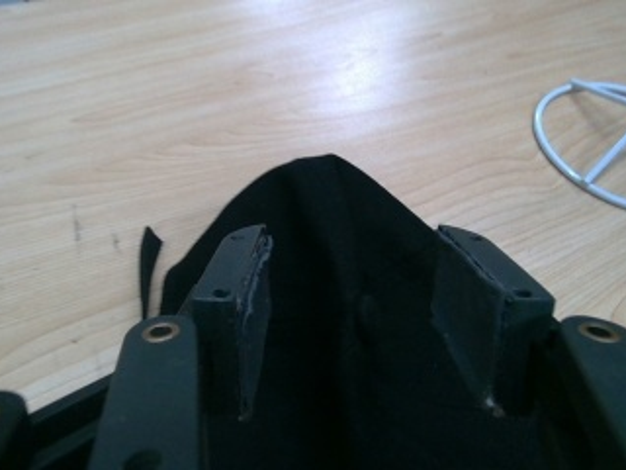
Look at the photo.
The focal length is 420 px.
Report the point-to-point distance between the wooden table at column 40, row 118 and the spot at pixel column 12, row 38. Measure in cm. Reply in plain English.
~11.2 centimetres
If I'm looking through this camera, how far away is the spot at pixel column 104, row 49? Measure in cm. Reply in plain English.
Looks like 34.9 centimetres.
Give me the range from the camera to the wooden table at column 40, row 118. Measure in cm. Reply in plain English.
It's about 30.0 centimetres away.
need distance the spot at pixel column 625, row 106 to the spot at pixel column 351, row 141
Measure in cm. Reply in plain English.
20.8 centimetres or so.
